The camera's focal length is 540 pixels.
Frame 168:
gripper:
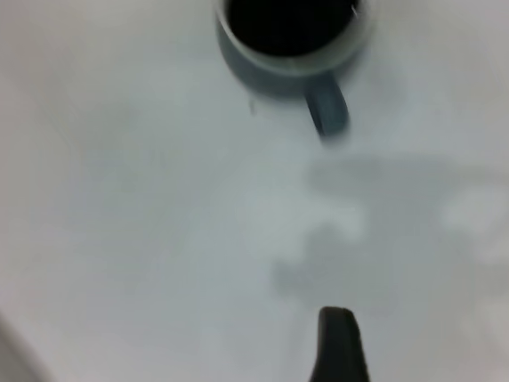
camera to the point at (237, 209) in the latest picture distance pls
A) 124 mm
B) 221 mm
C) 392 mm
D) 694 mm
C)
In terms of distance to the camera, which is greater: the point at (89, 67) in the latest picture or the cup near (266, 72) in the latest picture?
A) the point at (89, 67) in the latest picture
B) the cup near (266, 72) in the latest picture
A)
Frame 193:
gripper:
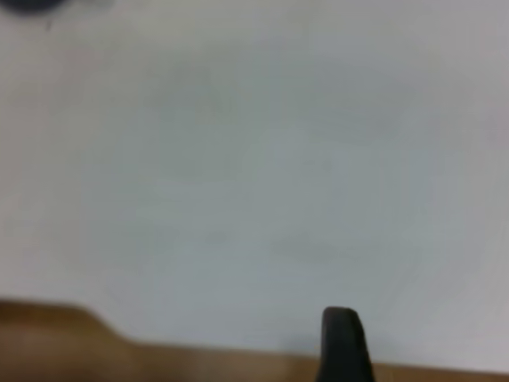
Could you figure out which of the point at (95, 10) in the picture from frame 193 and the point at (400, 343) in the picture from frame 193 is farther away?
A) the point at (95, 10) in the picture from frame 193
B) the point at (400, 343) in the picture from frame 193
A)
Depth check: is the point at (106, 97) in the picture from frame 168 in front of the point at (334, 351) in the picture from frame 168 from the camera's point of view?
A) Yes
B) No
B)
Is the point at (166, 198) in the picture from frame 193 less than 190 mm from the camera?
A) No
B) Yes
A)
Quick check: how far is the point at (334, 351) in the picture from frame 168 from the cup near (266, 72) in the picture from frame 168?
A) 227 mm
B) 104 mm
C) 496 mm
A)
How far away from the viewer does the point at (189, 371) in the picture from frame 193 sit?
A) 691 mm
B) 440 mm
B)
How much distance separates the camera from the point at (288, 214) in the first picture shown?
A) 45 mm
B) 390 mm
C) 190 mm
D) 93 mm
B)
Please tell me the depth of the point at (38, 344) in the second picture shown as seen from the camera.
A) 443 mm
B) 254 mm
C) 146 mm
A)
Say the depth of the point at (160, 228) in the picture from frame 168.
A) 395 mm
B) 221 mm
A)
